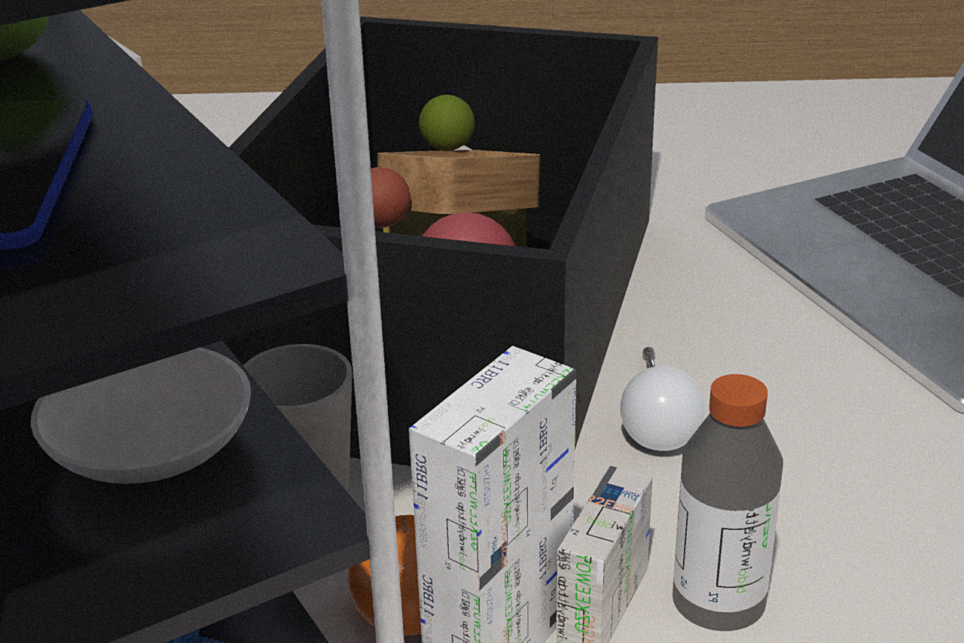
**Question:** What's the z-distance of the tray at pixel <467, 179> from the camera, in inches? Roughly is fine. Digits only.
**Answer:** 38

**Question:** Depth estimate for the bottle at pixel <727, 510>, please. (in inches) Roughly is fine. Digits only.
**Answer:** 29

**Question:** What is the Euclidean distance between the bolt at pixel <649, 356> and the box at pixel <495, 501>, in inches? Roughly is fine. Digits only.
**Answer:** 14

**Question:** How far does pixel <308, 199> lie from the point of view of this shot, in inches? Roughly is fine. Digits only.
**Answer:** 42

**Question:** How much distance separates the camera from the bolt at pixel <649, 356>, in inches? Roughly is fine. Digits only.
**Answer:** 40

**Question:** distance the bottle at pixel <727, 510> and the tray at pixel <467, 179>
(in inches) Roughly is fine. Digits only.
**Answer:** 13

